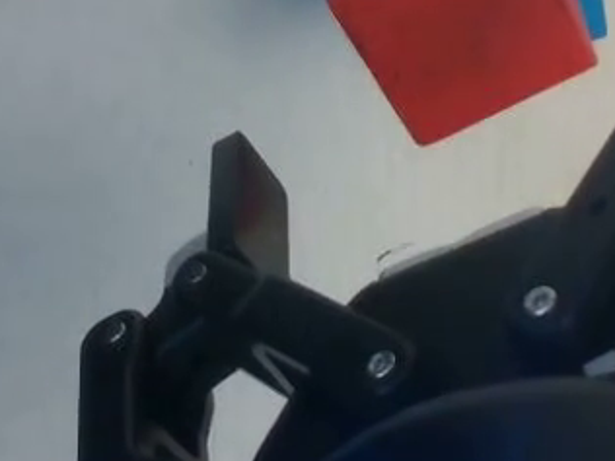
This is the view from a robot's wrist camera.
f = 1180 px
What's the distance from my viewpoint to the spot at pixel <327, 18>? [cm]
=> about 39.3 centimetres
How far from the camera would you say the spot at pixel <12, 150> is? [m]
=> about 0.428 metres
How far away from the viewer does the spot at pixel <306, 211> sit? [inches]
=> about 17.3 inches
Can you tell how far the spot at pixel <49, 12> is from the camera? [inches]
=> about 15.6 inches
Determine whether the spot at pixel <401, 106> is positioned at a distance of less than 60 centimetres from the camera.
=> yes
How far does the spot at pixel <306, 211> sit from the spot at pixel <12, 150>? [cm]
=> about 10.9 centimetres
